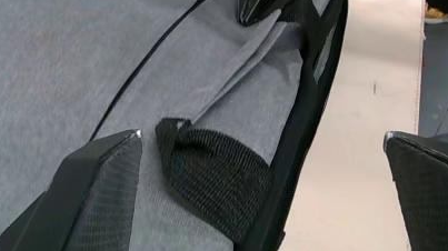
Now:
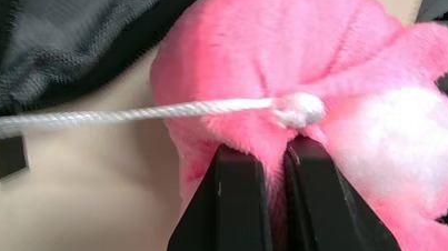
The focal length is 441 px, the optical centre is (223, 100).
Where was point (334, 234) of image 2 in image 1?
out of view
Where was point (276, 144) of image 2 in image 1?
out of view
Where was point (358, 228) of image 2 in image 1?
on the gripper
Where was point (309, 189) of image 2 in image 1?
out of view
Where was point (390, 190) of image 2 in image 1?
out of view
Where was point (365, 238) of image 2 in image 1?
on the gripper
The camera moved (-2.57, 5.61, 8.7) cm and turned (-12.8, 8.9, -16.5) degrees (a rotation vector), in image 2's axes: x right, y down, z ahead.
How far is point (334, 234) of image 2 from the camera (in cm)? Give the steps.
Same point in image 1: out of view, so can't triangulate
Depth by eye ≈ 6.4 cm
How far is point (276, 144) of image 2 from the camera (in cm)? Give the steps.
Same point in image 1: out of view, so can't triangulate
Depth by eye ≈ 8.4 cm
